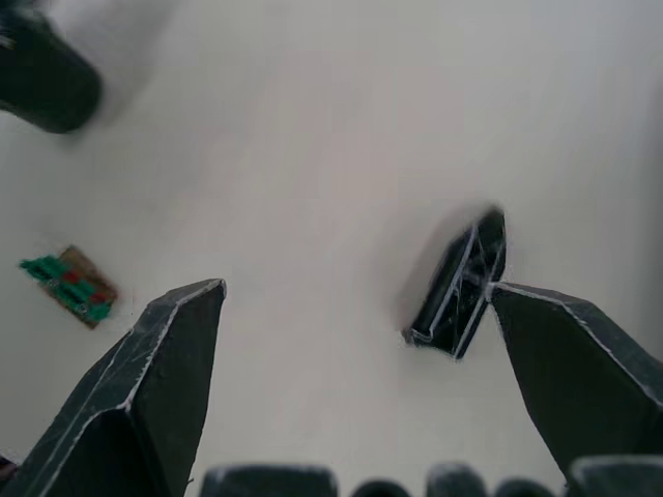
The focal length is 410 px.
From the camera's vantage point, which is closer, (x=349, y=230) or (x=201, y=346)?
(x=201, y=346)

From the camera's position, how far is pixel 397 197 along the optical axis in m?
0.20

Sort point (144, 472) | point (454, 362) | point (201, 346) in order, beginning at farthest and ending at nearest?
point (454, 362) > point (201, 346) > point (144, 472)

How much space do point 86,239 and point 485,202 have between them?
0.21m

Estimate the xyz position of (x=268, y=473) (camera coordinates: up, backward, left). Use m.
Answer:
(-0.029, -0.051, 0.008)

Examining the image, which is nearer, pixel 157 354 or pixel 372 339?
pixel 157 354

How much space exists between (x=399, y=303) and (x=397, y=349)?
0.070 feet

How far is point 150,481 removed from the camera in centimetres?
6.3

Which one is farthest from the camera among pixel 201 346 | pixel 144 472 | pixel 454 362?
pixel 454 362

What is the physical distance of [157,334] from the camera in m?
0.07

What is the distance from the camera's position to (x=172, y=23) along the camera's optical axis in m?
0.23

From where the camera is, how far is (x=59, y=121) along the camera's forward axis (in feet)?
0.71

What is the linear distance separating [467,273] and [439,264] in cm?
1.4

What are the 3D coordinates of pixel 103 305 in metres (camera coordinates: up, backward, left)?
(-0.029, -0.205, 0.117)

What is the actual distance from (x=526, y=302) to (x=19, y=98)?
0.781 feet

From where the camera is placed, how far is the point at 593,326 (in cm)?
7.1

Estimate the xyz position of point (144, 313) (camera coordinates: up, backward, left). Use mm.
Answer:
(-12, -73, 34)

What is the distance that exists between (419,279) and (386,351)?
0.123 feet

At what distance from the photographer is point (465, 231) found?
0.20m

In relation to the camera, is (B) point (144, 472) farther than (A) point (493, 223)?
No

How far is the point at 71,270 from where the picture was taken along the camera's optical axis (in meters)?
0.20

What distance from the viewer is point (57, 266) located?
194 mm

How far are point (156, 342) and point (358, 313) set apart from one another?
0.449 feet
